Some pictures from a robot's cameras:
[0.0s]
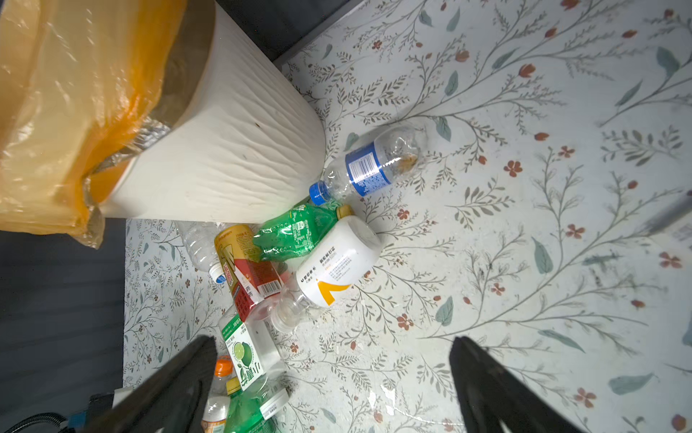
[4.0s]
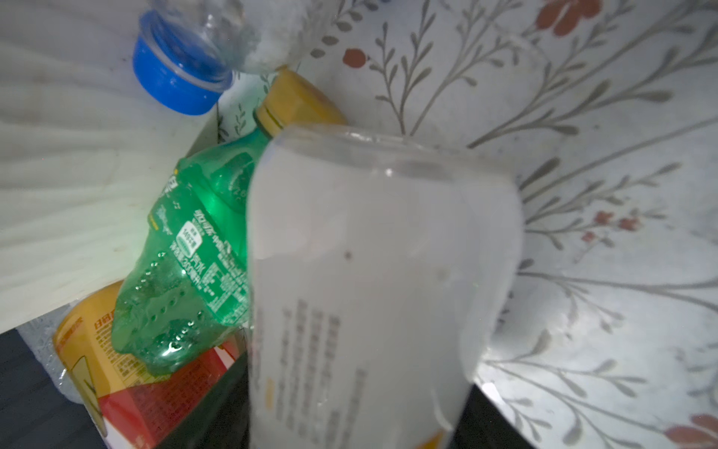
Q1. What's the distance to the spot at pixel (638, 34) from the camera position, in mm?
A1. 63

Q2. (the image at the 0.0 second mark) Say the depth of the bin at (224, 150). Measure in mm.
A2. 233

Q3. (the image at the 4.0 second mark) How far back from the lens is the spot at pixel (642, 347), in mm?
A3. 77

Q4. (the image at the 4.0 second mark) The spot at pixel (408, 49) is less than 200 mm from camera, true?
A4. Yes

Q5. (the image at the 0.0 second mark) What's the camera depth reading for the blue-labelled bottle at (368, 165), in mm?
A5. 291

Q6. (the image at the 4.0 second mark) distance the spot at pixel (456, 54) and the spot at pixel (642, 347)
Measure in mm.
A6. 102

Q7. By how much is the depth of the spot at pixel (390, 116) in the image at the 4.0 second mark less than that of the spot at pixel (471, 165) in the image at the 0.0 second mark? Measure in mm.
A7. 193

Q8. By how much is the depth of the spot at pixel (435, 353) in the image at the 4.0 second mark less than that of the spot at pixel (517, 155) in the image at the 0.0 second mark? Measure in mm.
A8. 205

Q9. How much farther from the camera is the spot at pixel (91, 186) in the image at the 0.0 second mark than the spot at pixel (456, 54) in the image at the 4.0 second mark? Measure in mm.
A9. 90

